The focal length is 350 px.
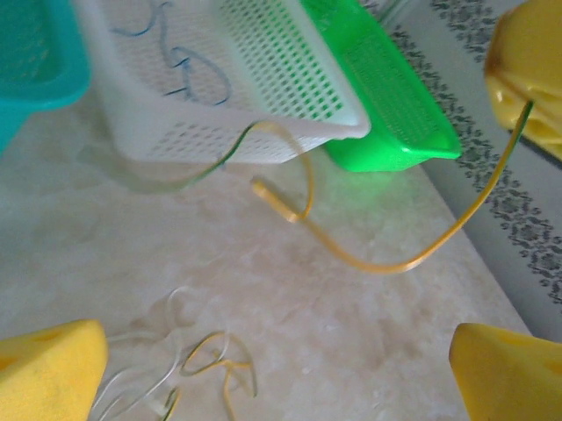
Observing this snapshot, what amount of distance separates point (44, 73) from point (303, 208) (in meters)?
0.272

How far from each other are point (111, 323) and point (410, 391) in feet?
0.961

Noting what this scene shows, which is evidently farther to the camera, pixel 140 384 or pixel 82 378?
pixel 140 384

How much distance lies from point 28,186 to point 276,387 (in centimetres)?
23.0

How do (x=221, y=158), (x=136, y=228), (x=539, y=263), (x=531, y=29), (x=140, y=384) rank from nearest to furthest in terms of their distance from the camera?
(x=531, y=29) < (x=140, y=384) < (x=136, y=228) < (x=221, y=158) < (x=539, y=263)

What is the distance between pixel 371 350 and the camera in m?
0.343

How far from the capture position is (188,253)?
28.0 cm

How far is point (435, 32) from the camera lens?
0.704 metres

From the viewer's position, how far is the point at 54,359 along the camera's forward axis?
74 millimetres

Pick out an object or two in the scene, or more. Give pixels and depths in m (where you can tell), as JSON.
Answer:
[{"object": "yellow cable", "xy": [386, 266]}, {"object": "white basket", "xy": [264, 141], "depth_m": 0.311}, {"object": "dark bluish-grey cable", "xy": [185, 77]}]

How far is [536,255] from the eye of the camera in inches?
24.54

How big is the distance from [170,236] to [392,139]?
275mm

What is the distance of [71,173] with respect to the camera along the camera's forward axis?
257mm

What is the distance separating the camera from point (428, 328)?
416mm

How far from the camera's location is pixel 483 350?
8.1 centimetres

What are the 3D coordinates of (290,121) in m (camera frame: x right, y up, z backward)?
(0.012, 0.071, -0.268)

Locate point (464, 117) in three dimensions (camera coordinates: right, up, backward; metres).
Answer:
(0.379, 0.192, -0.684)

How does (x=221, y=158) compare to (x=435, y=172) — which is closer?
(x=221, y=158)
